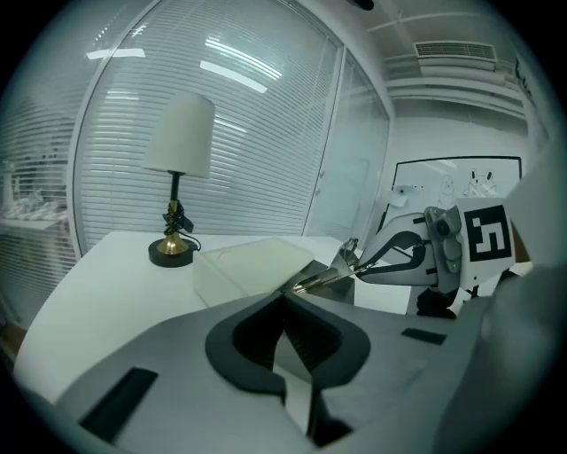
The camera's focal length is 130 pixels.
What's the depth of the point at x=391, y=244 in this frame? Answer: about 14.4cm
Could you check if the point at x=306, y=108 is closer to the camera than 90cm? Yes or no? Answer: yes
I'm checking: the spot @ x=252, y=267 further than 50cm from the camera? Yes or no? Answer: no
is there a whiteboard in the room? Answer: yes, there's a whiteboard on the wall at the back right.
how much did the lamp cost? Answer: i can't tell what the lamp cost from a photo.
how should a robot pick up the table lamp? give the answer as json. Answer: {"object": "table lamp", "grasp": "hold the stem just above the base", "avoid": "squeezing the shade or snagging the cord", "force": "gentle but firm"}
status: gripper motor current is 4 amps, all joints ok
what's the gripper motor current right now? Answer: the gripper motor current is 4 amps.
